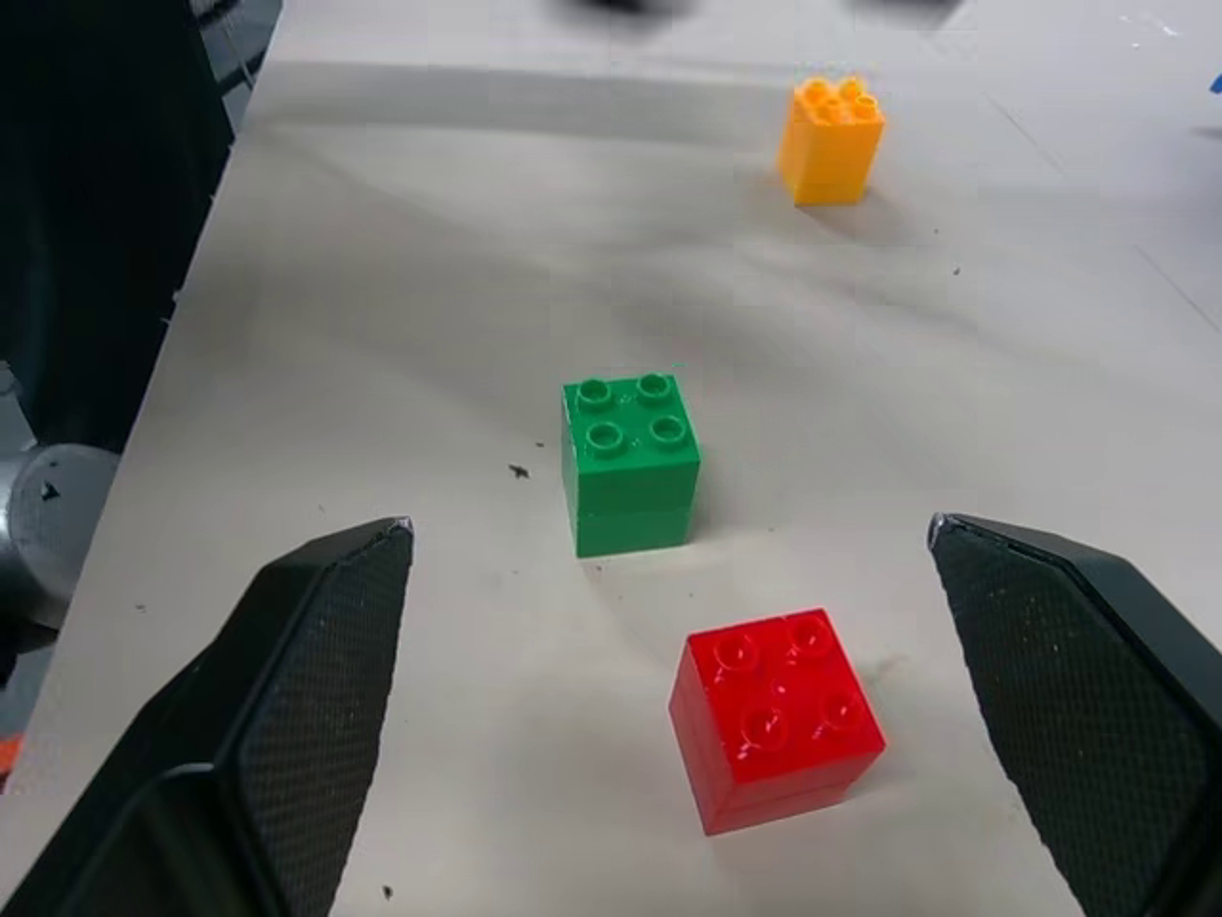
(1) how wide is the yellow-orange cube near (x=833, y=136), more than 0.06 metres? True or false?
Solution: false
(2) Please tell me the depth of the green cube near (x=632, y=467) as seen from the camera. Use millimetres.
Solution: 175 millimetres
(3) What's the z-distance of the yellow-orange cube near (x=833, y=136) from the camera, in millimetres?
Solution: 290 millimetres
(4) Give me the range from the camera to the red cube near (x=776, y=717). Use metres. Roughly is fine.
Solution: 0.14 metres
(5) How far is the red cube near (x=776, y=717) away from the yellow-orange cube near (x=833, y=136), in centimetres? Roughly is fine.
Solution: 24 centimetres
